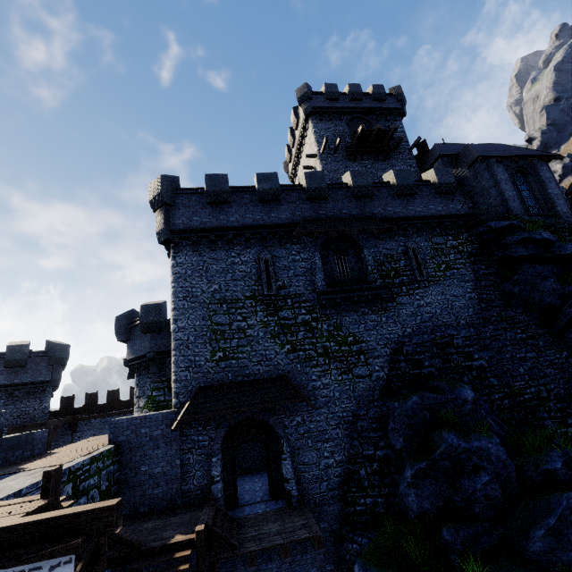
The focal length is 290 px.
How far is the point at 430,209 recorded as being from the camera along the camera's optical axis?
1878 cm

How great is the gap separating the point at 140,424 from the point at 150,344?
6.35 m

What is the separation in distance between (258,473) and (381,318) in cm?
1232

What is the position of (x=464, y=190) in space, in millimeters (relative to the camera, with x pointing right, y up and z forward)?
(12215, 6521, 19594)

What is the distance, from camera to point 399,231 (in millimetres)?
18391

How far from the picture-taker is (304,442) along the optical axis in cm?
1373

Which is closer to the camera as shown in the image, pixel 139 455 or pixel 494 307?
pixel 139 455

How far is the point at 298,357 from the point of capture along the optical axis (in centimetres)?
1499

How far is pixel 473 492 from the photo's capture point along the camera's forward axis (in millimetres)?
10242

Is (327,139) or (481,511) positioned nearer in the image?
(481,511)

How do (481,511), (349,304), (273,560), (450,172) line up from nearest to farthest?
(481,511)
(273,560)
(349,304)
(450,172)

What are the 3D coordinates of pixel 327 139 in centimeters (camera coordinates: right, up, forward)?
(368, 1293, 2531)

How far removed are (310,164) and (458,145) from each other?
14.1 meters

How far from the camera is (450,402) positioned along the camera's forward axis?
1268 cm

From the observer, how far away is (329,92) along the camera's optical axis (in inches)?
1115

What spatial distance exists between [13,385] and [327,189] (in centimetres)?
2895

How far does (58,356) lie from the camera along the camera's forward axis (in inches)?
991

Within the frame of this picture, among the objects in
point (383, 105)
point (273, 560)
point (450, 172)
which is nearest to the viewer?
point (273, 560)

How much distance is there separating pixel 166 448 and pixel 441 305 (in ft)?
53.8

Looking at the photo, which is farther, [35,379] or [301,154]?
[301,154]

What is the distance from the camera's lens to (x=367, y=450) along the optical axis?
1351cm

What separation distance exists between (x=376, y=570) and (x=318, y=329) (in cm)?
944

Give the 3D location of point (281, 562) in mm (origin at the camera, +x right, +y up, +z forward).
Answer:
(-207, -11652, 12047)
